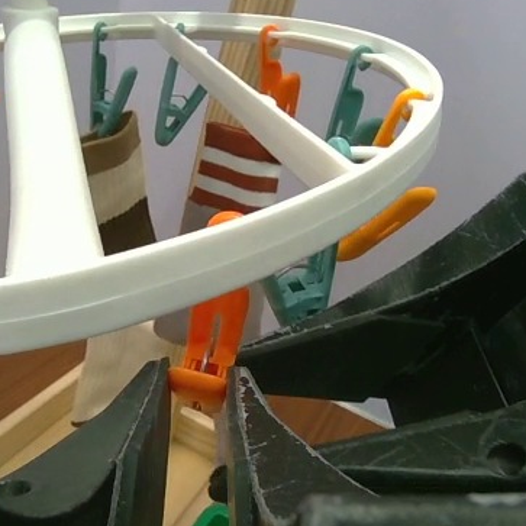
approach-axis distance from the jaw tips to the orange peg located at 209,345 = 0.9 centimeters.
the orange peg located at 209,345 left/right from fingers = Right: 0.3 centimeters.
